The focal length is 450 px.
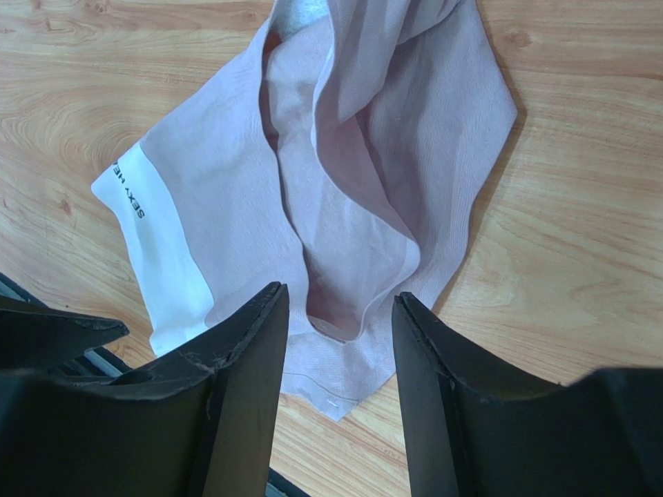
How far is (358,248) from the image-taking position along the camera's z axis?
21.6cm

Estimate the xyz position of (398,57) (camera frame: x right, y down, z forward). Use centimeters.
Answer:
(2.8, -8.0, 18.4)

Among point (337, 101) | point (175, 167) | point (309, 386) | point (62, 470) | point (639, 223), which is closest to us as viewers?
point (62, 470)

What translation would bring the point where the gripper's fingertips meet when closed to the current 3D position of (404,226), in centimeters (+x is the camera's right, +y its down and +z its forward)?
(3.0, -2.6, 4.5)

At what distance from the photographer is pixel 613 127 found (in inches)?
5.75

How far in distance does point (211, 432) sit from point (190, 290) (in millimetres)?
243

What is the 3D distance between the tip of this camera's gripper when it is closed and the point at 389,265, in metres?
0.064

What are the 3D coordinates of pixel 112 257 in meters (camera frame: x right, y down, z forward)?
(-0.173, 0.007, 0.354)

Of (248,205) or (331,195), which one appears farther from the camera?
(248,205)

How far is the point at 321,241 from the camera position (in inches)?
8.99

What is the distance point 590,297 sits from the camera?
160mm

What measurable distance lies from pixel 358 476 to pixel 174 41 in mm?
272

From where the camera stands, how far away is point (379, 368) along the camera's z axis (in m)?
0.222

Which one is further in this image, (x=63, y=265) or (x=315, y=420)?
(x=63, y=265)

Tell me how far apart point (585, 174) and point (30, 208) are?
464mm

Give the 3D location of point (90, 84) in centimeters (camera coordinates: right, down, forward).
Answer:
(-17.6, -12.0, 32.4)

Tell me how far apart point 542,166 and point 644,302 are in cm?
5.9

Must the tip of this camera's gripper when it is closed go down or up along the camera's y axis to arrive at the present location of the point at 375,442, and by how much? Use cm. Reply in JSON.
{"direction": "down", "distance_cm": 8.6}

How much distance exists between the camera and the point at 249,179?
24.8 centimetres

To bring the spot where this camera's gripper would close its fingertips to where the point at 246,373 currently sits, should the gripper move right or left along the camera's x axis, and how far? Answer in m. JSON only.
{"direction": "left", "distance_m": 0.020}

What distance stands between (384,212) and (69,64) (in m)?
0.290

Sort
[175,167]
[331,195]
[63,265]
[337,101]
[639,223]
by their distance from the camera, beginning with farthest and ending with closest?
[63,265] > [175,167] > [331,195] > [337,101] > [639,223]

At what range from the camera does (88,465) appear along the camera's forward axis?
0.139ft

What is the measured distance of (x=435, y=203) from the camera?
188 millimetres

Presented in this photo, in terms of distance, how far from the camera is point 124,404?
45 millimetres

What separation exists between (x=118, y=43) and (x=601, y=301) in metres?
0.316

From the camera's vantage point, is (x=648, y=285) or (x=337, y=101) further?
(x=337, y=101)
